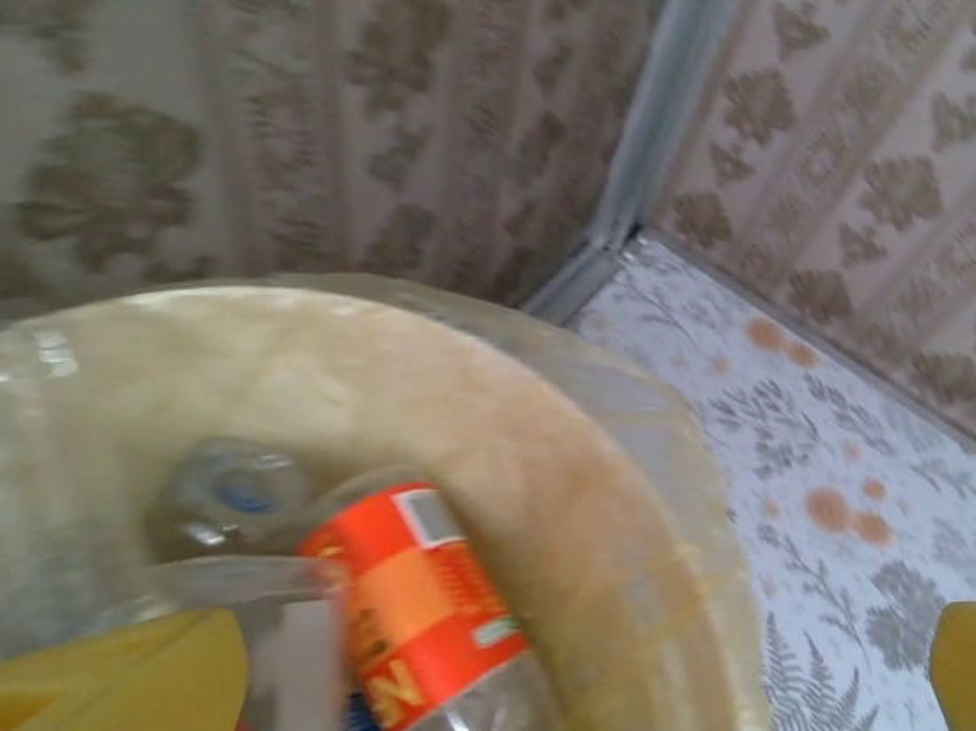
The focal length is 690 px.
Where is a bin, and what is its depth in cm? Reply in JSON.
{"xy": [574, 467], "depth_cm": 23.5}
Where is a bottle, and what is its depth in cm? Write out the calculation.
Position in the image: (451, 676)
Edges: (365, 693), (510, 614)
Apparent size = √((510 - 365)² + (693 - 614)²) = 165 px
Physical size ≈ 5.6 cm
Distance from the camera = focal length · physical size / apparent size = 690 · 5.6 / 165 = 23.4 cm
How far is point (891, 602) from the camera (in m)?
0.544
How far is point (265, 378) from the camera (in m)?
0.253
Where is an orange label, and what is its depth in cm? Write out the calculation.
Position in the image: (432, 627)
Edges: (349, 507), (460, 693)
Apparent size = √((460 - 349)² + (693 - 507)²) = 217 px
Physical size ≈ 7.7 cm
Distance from the camera = focal length · physical size / apparent size = 690 · 7.7 / 217 = 24.5 cm
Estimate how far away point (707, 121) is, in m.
0.635
